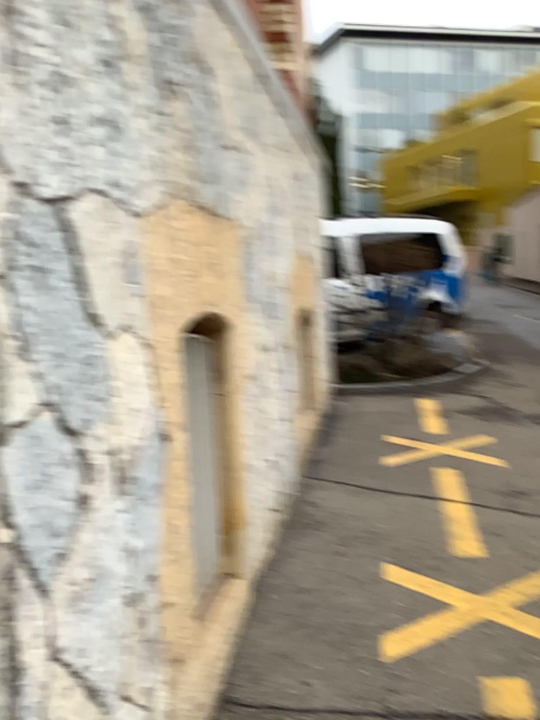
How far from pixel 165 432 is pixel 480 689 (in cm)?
141

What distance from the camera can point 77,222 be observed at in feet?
5.83

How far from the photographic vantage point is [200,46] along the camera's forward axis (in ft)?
9.63

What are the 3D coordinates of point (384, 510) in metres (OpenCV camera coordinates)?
(0.61, 0.81, 4.91)

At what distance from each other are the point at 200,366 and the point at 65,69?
61.3 inches

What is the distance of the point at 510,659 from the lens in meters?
3.16

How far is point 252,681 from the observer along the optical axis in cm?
304

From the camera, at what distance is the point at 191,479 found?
296cm

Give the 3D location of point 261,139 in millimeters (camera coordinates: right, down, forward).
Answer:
(-36, -983, 4145)

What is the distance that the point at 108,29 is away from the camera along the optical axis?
6.51ft

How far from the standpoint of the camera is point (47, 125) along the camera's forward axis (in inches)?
63.6

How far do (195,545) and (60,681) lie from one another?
50.9 inches

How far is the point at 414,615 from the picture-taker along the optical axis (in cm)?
356

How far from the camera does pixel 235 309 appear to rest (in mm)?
3364

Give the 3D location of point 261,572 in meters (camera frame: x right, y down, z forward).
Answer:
(-0.04, 0.92, 3.97)

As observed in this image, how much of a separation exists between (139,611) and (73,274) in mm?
792
